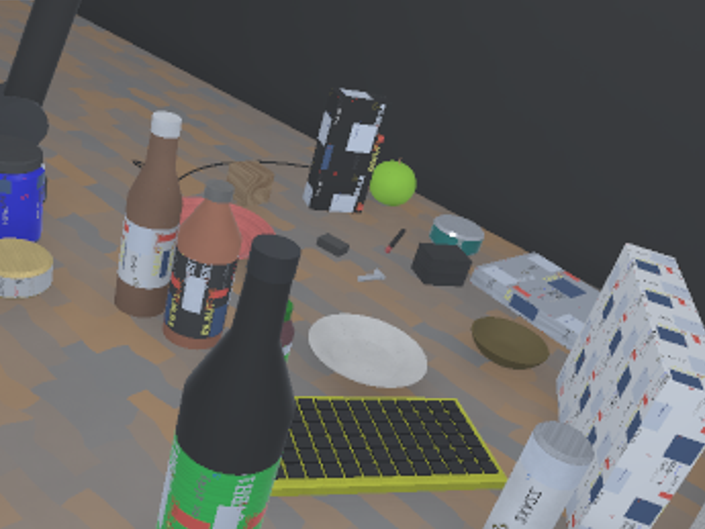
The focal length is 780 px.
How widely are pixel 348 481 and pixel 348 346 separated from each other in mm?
243

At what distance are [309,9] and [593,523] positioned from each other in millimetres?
1109

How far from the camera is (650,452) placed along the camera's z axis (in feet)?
2.254

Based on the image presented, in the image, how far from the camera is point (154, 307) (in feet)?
2.894

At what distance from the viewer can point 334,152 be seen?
4.034ft

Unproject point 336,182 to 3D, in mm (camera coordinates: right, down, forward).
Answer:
(-28, -130, 1260)

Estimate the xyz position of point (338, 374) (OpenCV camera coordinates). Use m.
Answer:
(-0.017, 0.127, 0.887)

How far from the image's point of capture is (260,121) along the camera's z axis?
62.32 inches

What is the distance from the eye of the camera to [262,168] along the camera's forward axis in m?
1.231

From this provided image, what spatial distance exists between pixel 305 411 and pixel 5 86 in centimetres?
57.1

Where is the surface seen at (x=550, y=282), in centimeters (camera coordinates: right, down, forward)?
(29.9, 2.9, 120.0)

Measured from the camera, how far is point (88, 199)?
3.605 feet

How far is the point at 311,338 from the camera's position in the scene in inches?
35.60

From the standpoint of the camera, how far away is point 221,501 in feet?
1.659

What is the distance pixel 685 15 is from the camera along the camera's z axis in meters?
1.136
